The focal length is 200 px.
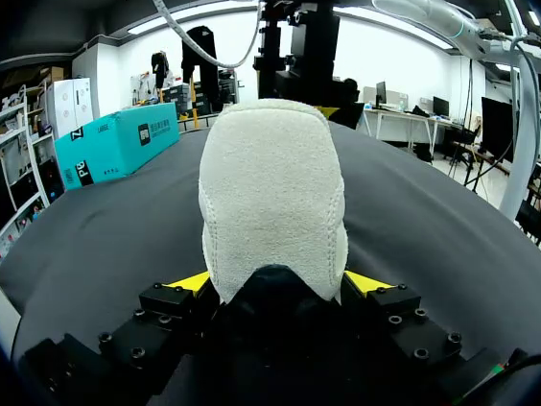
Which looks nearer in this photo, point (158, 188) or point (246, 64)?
point (158, 188)

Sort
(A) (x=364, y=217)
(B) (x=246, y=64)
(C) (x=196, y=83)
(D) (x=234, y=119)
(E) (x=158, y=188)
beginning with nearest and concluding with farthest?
(D) (x=234, y=119), (A) (x=364, y=217), (E) (x=158, y=188), (C) (x=196, y=83), (B) (x=246, y=64)

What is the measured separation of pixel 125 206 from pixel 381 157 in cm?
49.0

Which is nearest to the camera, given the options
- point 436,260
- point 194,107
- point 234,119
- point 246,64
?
point 234,119

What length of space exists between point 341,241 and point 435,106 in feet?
15.396

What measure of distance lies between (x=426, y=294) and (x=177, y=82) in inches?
140.96

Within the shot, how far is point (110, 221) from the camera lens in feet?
0.736

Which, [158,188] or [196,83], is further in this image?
[196,83]

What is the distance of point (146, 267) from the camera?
0.155 metres

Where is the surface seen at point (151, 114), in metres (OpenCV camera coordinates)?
(-0.358, -0.257, 0.484)

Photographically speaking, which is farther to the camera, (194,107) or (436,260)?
(194,107)

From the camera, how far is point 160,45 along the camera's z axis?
226.3cm

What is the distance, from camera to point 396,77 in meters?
2.681

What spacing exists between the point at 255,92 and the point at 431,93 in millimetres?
3629

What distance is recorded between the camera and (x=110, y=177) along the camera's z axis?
0.378 meters

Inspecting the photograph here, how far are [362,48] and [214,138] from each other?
3881mm

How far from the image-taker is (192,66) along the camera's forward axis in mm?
1650

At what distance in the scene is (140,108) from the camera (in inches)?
16.53

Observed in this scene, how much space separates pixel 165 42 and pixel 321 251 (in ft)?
12.830

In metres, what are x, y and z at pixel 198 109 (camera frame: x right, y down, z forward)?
(-1.034, -1.296, 2.511)

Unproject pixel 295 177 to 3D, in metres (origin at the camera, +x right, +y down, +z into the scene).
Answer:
(0.010, -0.010, 0.076)

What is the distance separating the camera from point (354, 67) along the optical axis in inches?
104.07

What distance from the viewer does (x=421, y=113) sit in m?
2.614
